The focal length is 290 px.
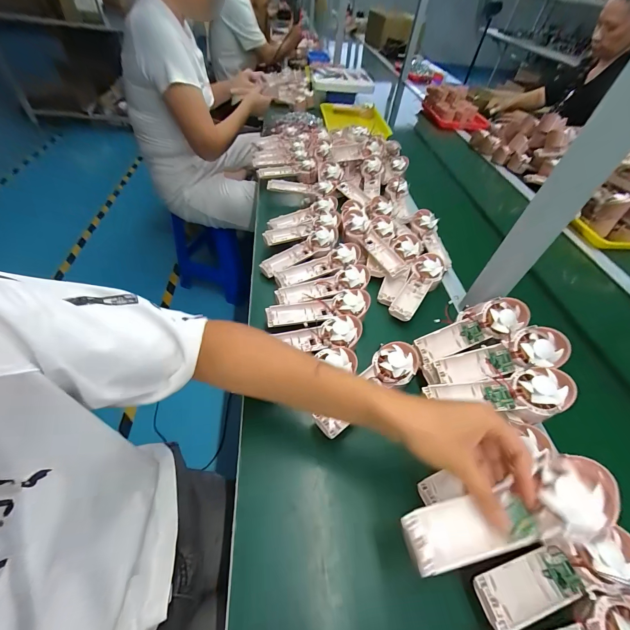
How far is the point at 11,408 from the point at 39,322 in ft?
0.202

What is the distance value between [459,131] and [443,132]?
4.97 inches

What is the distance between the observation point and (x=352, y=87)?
1.325 metres

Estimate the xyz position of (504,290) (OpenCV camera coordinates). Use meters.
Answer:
(0.316, -0.041, 0.487)

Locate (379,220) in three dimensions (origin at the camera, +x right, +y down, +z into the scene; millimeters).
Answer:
(151, -223, 688)

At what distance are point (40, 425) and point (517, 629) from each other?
44.8 centimetres

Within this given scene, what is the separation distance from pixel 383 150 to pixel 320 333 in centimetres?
69.2

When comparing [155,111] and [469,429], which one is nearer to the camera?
[469,429]

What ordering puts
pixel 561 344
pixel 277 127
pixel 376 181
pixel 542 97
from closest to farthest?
pixel 561 344, pixel 376 181, pixel 277 127, pixel 542 97

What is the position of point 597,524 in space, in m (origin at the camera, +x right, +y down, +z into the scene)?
(0.231, 0.172, 0.239)

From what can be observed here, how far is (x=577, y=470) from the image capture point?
276 millimetres

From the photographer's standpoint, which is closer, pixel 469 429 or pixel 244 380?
pixel 469 429

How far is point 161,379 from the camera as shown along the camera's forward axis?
0.300m

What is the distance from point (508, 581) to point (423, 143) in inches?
67.86

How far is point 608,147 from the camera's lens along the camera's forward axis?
12.92 inches

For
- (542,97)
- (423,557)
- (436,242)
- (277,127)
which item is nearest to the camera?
(423,557)

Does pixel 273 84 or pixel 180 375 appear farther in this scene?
pixel 273 84

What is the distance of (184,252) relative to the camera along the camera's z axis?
162.2 centimetres

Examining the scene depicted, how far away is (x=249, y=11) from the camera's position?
1256 millimetres

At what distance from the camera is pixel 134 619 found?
1.042 feet

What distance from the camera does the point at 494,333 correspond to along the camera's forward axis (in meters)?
0.459

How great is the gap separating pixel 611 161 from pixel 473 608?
20.18 inches

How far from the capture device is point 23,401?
0.206 meters
